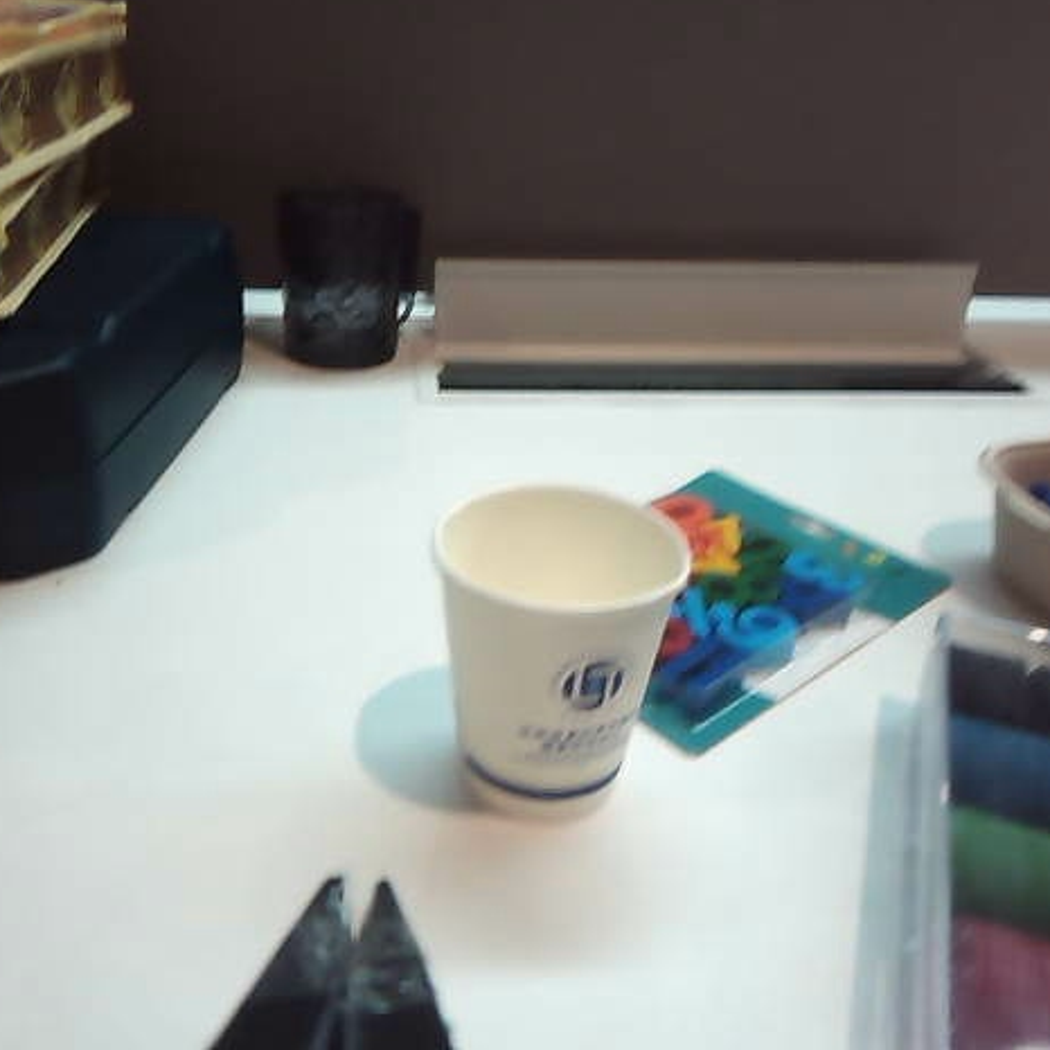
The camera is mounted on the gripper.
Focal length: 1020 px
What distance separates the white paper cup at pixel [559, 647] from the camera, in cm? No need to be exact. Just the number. 28
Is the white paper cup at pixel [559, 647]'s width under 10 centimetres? Yes
